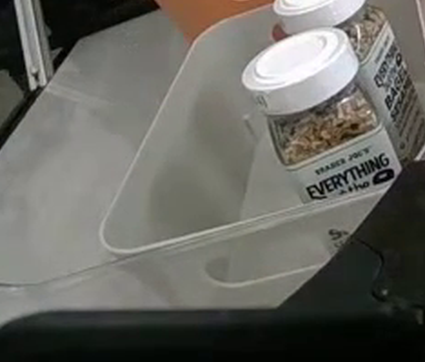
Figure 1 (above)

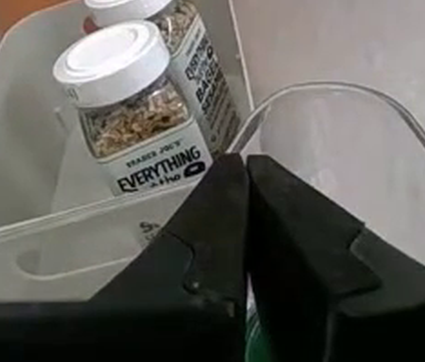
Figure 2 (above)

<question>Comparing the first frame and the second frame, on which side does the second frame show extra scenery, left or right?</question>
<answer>right</answer>
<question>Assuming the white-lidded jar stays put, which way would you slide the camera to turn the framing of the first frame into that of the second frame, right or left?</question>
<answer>right</answer>
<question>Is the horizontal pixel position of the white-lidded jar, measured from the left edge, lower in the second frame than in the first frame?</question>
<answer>yes</answer>
